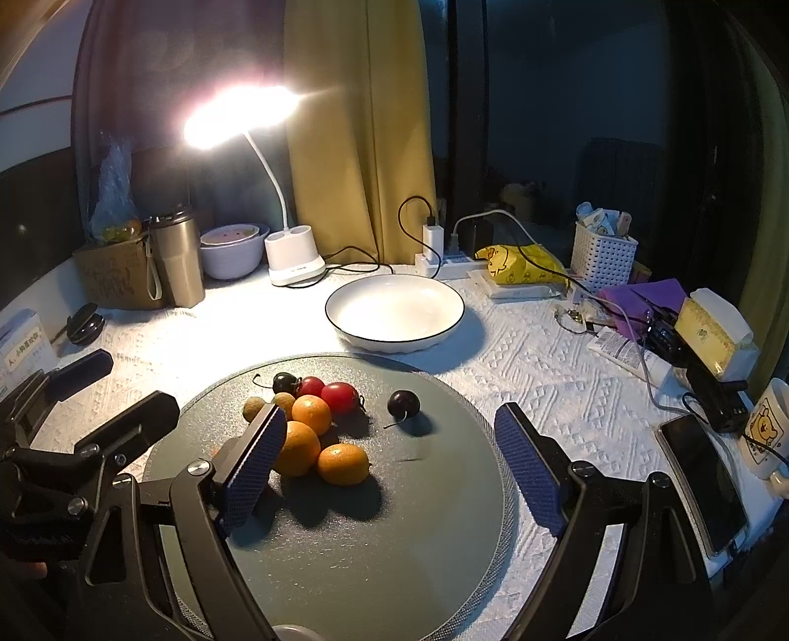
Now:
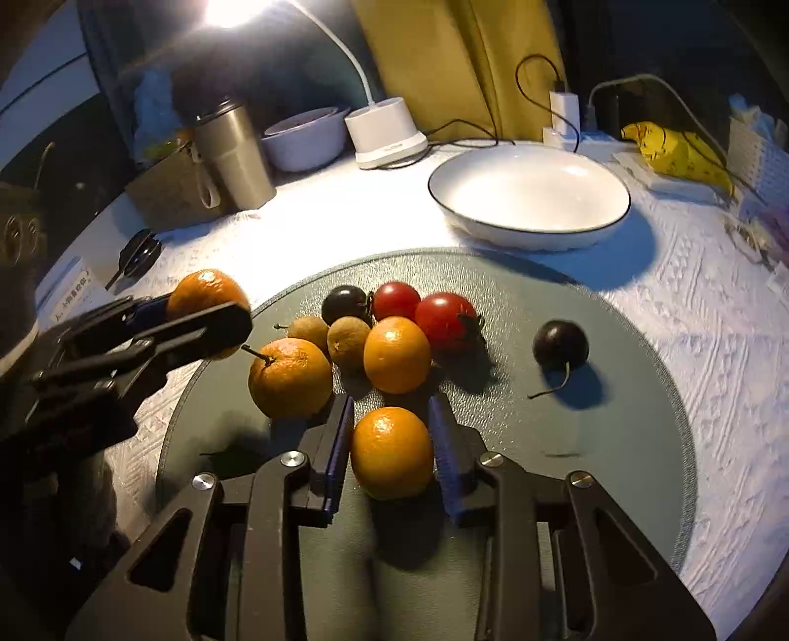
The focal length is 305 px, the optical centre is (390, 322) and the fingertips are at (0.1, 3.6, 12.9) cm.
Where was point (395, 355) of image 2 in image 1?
[312, 413]
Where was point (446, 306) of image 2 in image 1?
[338, 389]
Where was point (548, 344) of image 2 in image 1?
[394, 403]
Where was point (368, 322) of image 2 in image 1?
[294, 395]
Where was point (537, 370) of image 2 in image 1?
[391, 419]
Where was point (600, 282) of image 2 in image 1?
[435, 369]
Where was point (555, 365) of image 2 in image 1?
[400, 415]
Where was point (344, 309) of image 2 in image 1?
[281, 387]
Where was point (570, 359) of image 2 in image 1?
[407, 410]
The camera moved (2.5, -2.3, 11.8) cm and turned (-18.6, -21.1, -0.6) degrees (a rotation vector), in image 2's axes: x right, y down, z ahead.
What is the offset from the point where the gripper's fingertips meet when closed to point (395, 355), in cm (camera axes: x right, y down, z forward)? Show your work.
Same point in image 1: (312, 413)
Lens distortion: too large to triangulate
Depth by eye ≈ 13.1 cm
Right of the camera = (x - centre x) · depth / focal length = (395 - 390) · 13.1 / 305 = 0.2 cm
Down from the camera = (y - centre y) · depth / focal length = (355 - 322) · 13.1 / 305 = 1.4 cm
Offset = (right, down, depth) - fingertips = (0.2, 1.4, 13.1) - (0.1, 3.6, 12.9) = (0.1, -2.2, 0.2) cm
Would closing now pinch that exact spot? no
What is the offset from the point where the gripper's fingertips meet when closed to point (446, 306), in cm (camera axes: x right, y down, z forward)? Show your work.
Same point in image 1: (338, 389)
Lens distortion: too large to triangulate
Depth by eye ≈ 14.3 cm
Right of the camera = (x - centre x) · depth / focal length = (446 - 390) · 14.3 / 305 = 2.6 cm
Down from the camera = (y - centre y) · depth / focal length = (306 - 322) · 14.3 / 305 = -0.8 cm
Offset = (right, down, depth) - fingertips = (2.6, -0.8, 14.3) - (0.1, 3.6, 12.9) = (2.5, -4.4, 1.4) cm
Would closing now pinch that exact spot? no
